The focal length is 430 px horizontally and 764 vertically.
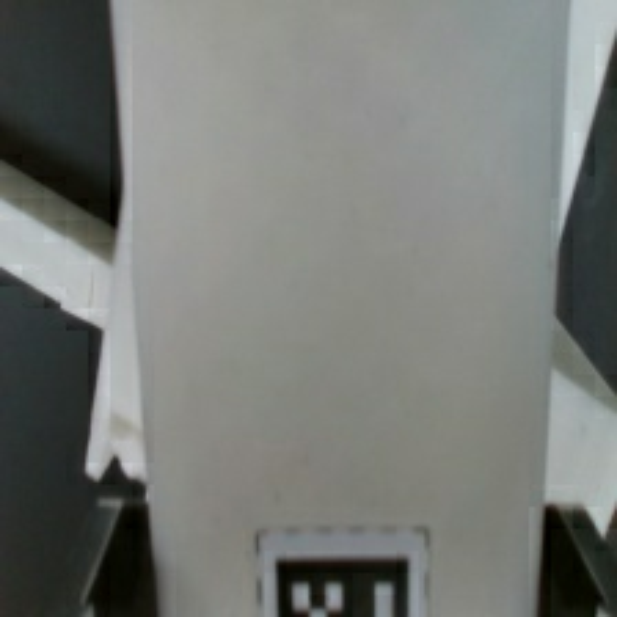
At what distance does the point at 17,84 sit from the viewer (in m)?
0.237

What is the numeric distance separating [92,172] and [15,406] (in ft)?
0.333

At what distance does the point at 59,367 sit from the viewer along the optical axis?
0.857 ft

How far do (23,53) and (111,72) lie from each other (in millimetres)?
50

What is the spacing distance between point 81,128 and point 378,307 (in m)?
0.227

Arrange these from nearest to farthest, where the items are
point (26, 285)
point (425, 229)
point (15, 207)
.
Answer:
point (425, 229), point (15, 207), point (26, 285)

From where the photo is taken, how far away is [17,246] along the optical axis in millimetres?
220

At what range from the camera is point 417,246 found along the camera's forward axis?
6.4 cm

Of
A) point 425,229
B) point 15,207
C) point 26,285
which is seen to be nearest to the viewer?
point 425,229

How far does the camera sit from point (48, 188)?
24.3cm

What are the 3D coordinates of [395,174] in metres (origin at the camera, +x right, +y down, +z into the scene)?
(0.012, -0.010, 0.062)

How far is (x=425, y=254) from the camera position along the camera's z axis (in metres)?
0.064

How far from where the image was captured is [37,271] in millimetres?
222

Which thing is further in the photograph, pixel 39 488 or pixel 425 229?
pixel 39 488

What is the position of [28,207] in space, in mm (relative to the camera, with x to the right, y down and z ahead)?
(-145, -27, 222)

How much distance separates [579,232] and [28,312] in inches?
12.08

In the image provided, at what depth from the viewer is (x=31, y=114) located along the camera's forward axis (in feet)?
0.785

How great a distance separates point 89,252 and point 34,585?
0.156 m

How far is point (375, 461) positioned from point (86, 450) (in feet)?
0.827

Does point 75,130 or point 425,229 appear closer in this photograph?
point 425,229

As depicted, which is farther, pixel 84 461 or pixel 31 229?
pixel 84 461

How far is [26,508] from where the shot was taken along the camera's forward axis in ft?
0.915

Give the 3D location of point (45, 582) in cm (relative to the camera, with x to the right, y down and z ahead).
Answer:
(-17.6, 10.4, 28.7)
